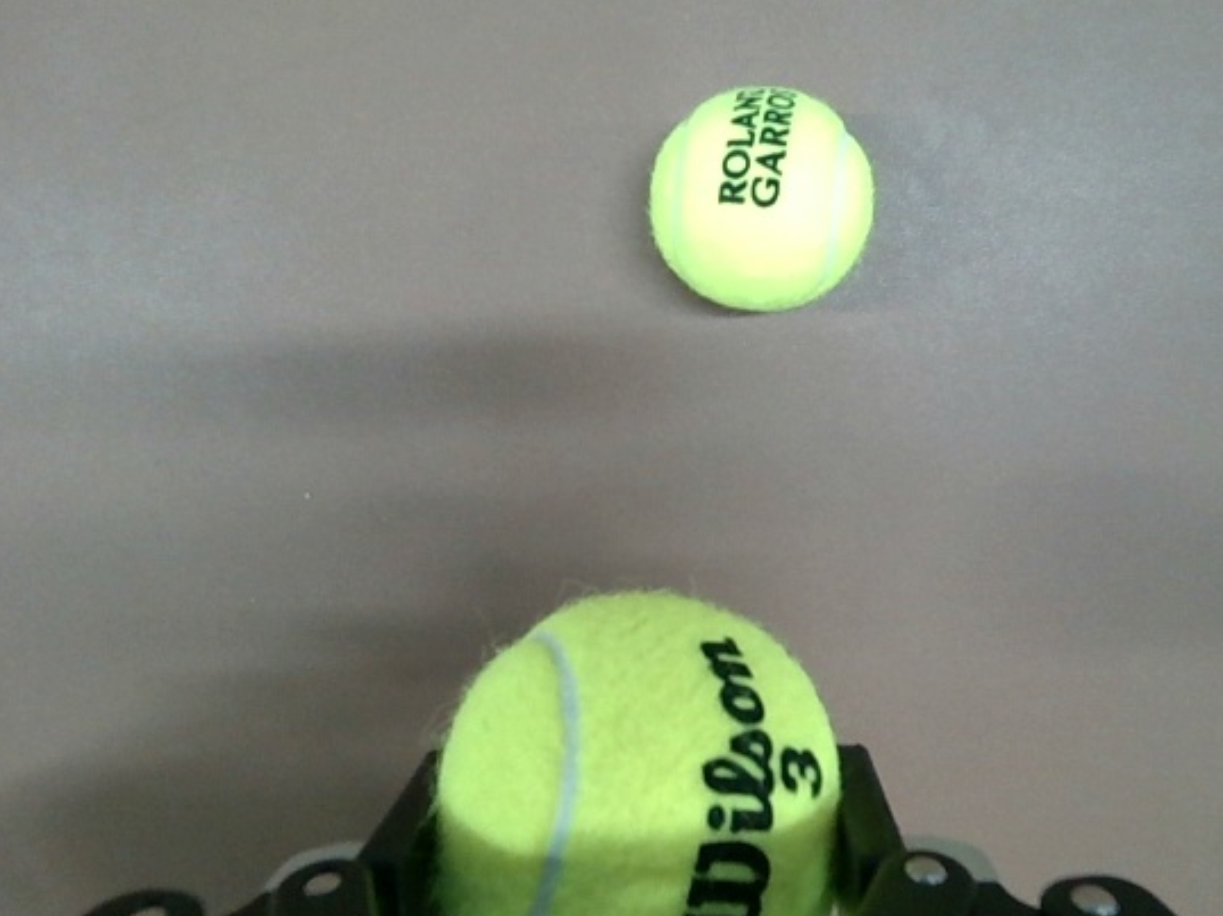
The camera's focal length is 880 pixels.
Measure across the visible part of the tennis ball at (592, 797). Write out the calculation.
Real span ≈ 5.8 cm
Edge pixels: (437, 797), (837, 797)
Span in pixels = 837 - 437 = 400 px
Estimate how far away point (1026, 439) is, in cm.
31.8
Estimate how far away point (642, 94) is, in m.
0.300
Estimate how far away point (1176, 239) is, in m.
0.303
